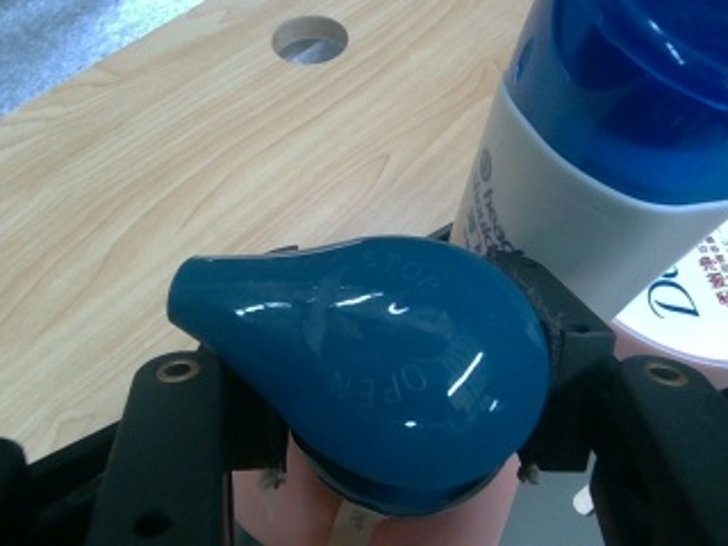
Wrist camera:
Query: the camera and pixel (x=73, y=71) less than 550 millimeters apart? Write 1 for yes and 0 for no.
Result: 0
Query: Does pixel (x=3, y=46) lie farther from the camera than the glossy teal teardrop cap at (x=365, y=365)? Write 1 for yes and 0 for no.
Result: 1
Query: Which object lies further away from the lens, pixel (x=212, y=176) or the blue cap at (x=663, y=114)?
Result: pixel (x=212, y=176)
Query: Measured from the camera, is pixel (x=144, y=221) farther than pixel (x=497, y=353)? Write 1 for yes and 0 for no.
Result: 1
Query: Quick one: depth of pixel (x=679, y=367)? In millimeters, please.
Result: 76
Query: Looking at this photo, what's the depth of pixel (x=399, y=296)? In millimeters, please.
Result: 72
